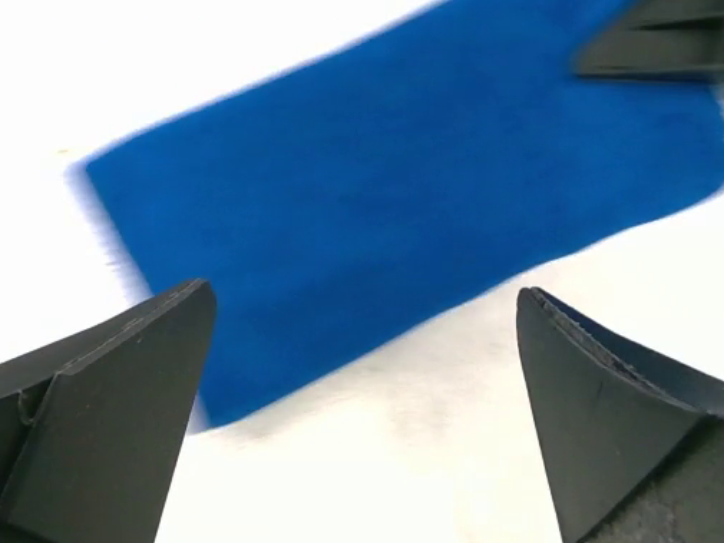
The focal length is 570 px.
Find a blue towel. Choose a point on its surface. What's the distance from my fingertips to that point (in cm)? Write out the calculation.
Where the fingertips would meet: pixel (362, 297), depth ≈ 14.9 cm
Blue towel: pixel (357, 194), depth ≈ 29.6 cm
Forward = object depth − fingertip depth = 29.6 − 14.9 = 14.7 cm
Right of the fingertips ≈ -0.7 cm
Down from the fingertips ≈ -3.7 cm
Distance = √(forward² + right² + down²) = √(14.7² + (-0.7)² + (-3.7)²) = 15.2 cm
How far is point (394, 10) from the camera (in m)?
0.318
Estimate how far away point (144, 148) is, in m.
0.284
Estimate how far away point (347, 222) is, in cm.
29.5
